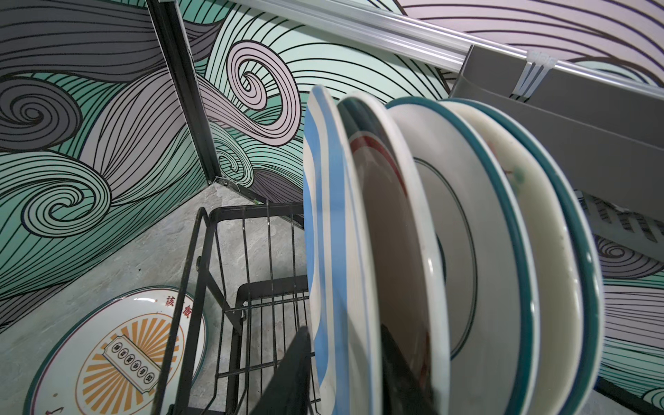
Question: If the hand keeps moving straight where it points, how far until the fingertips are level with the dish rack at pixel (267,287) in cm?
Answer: 22.1

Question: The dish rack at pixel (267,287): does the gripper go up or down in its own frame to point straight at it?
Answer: down

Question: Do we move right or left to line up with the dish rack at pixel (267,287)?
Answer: left

